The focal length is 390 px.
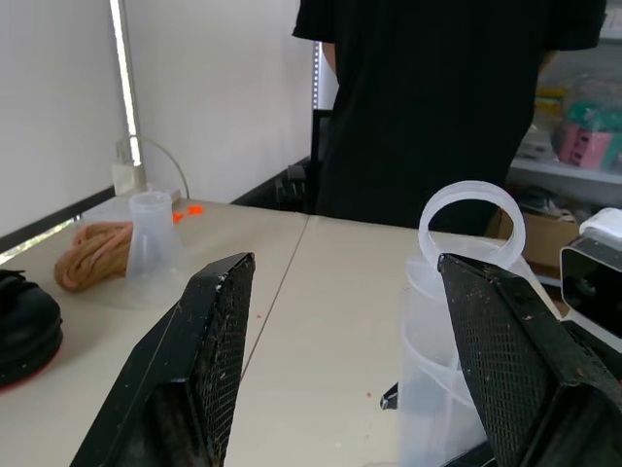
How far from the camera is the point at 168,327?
0.068 meters

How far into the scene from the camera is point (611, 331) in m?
0.145

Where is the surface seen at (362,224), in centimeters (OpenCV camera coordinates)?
(10.7, -2.2, 76.9)

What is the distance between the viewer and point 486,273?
0.082m

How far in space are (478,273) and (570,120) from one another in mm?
1737

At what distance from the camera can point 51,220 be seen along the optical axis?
0.796 metres

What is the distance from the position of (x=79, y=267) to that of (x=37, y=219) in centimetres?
43.0

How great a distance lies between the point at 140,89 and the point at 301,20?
499 millimetres

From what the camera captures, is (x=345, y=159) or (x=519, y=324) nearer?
(x=519, y=324)

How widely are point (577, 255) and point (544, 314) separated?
9.7 cm

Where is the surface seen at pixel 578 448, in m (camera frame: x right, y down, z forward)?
(0.042, 0.033, 0.059)

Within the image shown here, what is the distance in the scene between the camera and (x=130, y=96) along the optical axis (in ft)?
3.247

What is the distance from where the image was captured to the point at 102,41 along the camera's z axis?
891mm

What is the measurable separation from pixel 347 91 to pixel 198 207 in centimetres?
37.7

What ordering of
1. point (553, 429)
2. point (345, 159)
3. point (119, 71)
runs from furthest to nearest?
point (119, 71), point (345, 159), point (553, 429)

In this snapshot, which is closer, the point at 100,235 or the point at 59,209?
the point at 100,235

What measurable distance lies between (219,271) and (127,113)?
1082mm

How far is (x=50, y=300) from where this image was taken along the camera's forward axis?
1.299 ft

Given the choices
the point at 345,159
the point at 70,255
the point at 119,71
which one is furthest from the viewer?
the point at 119,71

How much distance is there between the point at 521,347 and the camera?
6.6 centimetres

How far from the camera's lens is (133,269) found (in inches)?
18.31

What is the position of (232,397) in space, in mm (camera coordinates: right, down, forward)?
(-16, 34, 80)

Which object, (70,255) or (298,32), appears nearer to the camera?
(70,255)
